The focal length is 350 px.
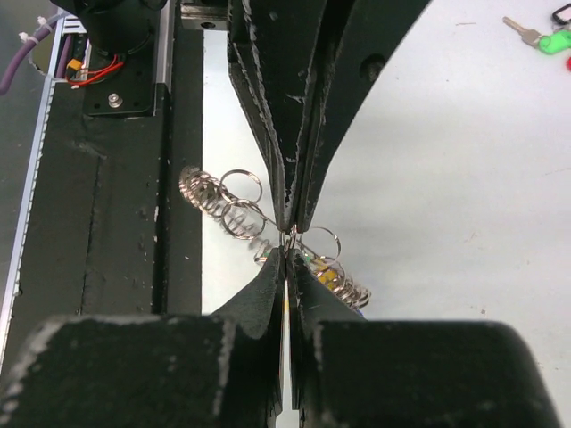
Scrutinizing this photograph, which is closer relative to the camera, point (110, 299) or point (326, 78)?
point (326, 78)

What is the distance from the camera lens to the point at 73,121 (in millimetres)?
360

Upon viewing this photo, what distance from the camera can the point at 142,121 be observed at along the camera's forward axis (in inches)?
14.21

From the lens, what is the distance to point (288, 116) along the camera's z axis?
0.111m

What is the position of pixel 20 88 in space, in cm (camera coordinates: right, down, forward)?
(-29.5, -14.0, 37.6)

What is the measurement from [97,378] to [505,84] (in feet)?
1.546

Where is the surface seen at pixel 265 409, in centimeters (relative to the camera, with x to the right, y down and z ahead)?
(-0.5, 3.8, 6.8)

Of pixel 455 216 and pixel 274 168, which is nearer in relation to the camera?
pixel 274 168

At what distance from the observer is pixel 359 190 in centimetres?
34.3

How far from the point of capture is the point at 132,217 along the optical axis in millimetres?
328

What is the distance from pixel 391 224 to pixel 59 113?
360 mm

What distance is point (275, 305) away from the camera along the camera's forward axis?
0.285 ft

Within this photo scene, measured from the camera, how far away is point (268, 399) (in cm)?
6.7

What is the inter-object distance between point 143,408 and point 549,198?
41.5 centimetres

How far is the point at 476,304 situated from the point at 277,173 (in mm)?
263

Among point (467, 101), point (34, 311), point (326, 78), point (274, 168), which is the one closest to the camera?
point (326, 78)

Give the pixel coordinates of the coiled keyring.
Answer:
(223,209)

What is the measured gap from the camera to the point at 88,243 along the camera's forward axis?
0.319 meters
